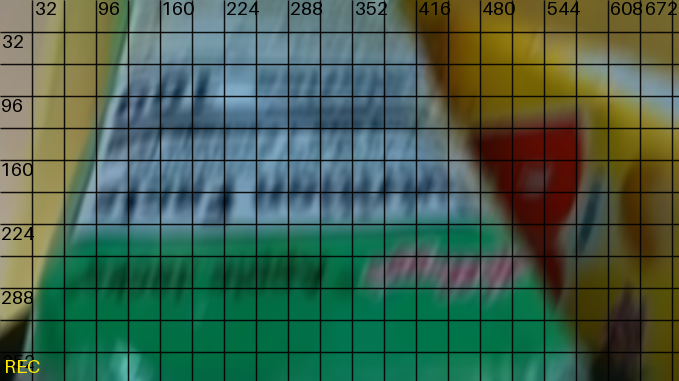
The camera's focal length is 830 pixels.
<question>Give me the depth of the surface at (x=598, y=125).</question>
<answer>roughly 98 mm</answer>
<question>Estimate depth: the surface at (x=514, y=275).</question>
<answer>roughly 65 mm</answer>
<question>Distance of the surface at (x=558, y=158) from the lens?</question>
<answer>roughly 105 mm</answer>
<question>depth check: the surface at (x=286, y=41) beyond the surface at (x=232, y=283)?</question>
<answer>yes</answer>
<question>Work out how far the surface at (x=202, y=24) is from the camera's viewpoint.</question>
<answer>roughly 97 mm</answer>
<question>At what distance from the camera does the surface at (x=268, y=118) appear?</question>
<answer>roughly 78 mm</answer>
